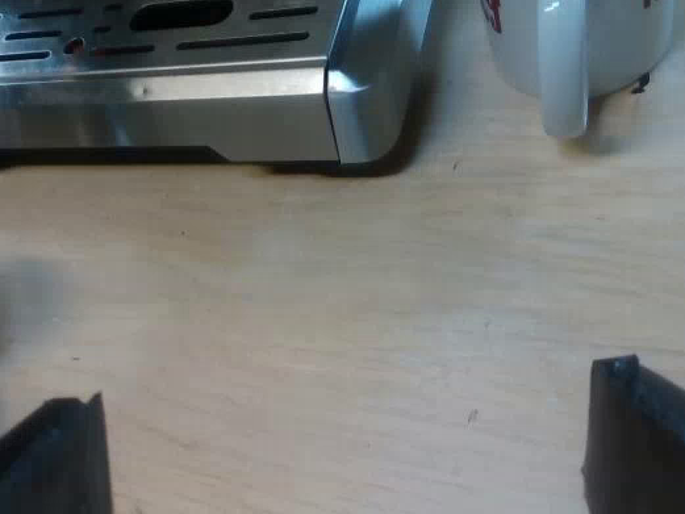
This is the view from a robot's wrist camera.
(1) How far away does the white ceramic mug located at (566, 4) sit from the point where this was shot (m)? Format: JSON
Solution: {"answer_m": 0.288}
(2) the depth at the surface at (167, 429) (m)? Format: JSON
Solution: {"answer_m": 0.330}
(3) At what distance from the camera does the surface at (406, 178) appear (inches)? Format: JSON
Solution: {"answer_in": 14.3}
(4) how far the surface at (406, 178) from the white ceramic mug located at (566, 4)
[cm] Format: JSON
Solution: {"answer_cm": 10.6}
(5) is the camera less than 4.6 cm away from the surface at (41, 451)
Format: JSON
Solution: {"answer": false}
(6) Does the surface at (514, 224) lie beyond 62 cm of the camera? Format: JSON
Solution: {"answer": false}
